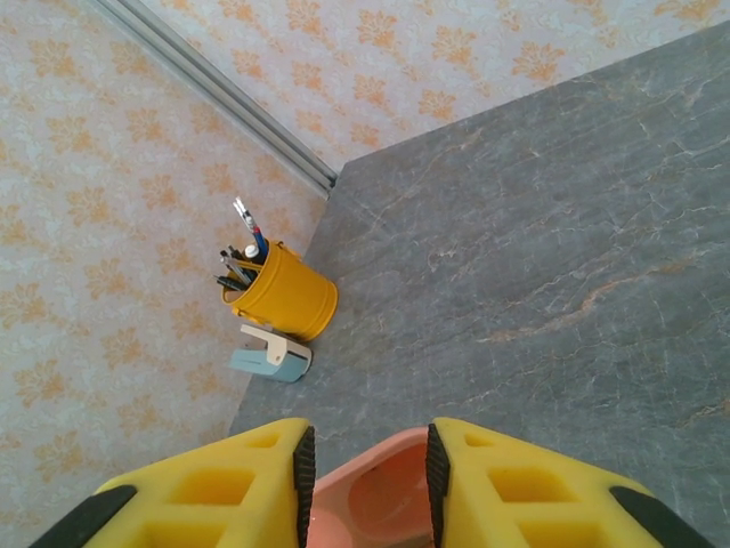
the pale blue stapler @ <270, 354> camera distance = 55.4 cm
nearer to lens (the yellow pen cup @ <285, 295> / the case lid @ <371, 502>) = the case lid
the spot at pixel <243, 212> or the spot at pixel <651, 462> in front = the spot at pixel <651, 462>
camera-nearest of the spot at pixel <367, 367> and the spot at pixel <87, 167> = the spot at pixel <367, 367>
the spot at pixel <285, 308> distance from lens = 54.0 cm
the spot at pixel <35, 252> distance to camera = 53.6 cm
